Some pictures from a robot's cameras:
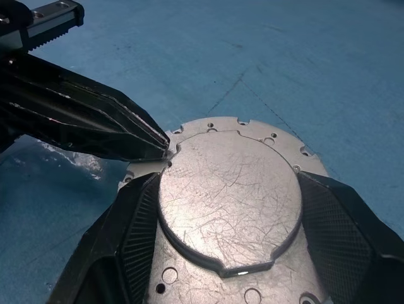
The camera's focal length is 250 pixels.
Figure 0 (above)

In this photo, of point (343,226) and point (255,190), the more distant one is point (255,190).
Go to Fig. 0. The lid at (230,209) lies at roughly 3.5 inches from the camera.
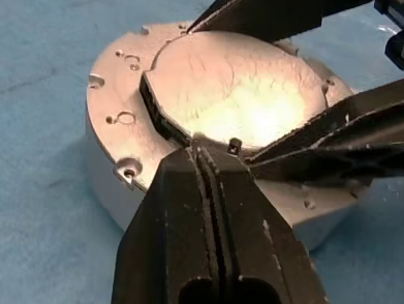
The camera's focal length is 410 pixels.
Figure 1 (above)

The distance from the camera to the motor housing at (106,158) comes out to 4.4 inches.
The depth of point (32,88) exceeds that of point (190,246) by 4.3 inches.
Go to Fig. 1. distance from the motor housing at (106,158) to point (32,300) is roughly 1.8 inches
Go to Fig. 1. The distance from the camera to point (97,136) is 4.4 inches.
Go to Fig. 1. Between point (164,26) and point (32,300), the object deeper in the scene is point (164,26).
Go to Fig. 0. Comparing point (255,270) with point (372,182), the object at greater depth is point (372,182).
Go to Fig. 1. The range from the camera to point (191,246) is 2.5 inches.
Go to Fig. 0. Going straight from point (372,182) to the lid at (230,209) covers 4.2 inches.
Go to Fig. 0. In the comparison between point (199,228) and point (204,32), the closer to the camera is point (199,228).
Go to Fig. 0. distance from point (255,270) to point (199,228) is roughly 0.9 inches
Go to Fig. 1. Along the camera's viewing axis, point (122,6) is 9.5 inches out.
